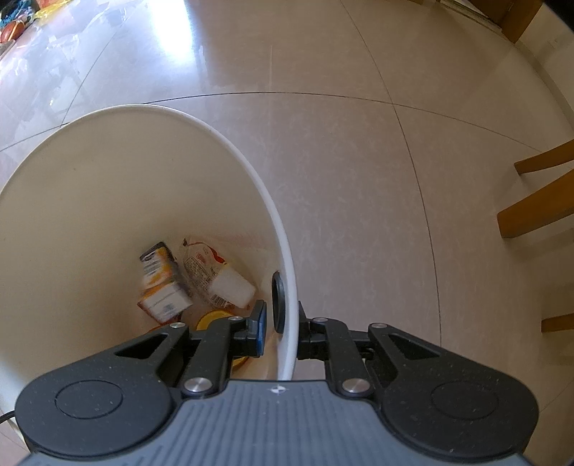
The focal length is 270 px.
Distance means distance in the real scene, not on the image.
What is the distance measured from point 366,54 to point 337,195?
0.47 meters

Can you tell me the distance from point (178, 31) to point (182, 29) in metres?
0.01

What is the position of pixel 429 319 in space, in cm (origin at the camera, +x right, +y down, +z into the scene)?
(24.4, 12.0, 40.3)

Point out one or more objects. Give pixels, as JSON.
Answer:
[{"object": "white bucket", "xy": [226, 146]}]

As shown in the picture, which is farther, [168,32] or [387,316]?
[168,32]

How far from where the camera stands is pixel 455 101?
0.55 meters

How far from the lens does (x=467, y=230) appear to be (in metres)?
0.45

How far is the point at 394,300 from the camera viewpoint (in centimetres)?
40.6

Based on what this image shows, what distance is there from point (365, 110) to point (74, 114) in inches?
27.32

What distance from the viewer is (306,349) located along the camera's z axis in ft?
0.30

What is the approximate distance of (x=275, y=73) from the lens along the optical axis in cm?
50.3

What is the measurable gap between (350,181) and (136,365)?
0.44m

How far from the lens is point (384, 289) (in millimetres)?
409

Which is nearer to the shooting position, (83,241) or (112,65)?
(83,241)

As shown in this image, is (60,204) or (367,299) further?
(367,299)

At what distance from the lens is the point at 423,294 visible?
1.353 feet

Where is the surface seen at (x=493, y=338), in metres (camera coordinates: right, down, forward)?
(0.422, 0.181, 0.405)

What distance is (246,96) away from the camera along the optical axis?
1.569 ft
